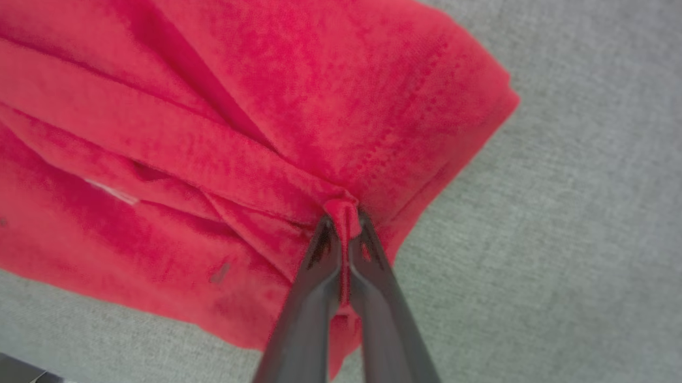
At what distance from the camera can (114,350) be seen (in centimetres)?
11.9

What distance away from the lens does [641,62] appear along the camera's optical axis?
10.0cm

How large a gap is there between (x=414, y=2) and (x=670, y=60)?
8.8cm

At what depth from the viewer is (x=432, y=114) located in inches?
3.74

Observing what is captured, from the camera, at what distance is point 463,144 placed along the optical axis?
9.8 cm

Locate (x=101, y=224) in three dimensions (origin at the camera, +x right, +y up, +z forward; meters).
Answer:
(-0.078, -0.011, 0.102)

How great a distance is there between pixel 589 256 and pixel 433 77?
0.08 metres

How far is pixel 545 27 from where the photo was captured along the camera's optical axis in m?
0.10

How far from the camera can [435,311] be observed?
0.11 m

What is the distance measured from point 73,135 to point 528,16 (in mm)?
143

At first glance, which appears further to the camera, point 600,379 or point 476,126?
point 600,379

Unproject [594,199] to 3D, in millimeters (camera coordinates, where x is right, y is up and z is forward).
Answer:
(85, -3, 105)

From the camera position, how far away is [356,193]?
0.330ft

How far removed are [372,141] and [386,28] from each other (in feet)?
0.10

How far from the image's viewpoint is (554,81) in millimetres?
100

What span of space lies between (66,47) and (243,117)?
56 millimetres

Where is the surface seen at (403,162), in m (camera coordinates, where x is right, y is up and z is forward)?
(0.019, 0.009, 0.098)

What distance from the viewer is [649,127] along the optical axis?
103 mm

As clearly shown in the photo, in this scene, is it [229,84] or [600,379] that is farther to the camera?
[600,379]

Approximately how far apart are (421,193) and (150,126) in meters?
0.09
